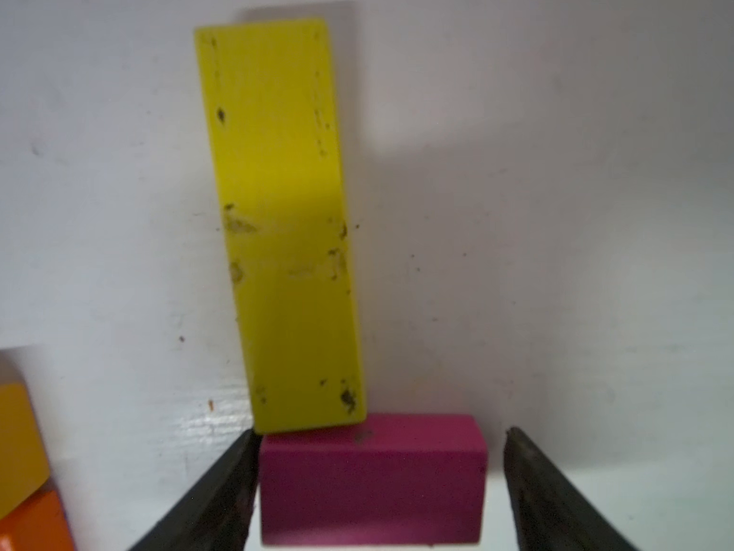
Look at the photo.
vertical end effector jog to the lime-yellow block at <281, 228> in wrist frame (centimeters): 6.2 up
the lime-yellow block at <281, 228> distance along gripper axis (centimeters): 0.6
left or right from the fingertips to the lime-yellow block at <281, 228>: left
end effector tip to the magenta block at <374, 478> distance (centimeters): 1.9
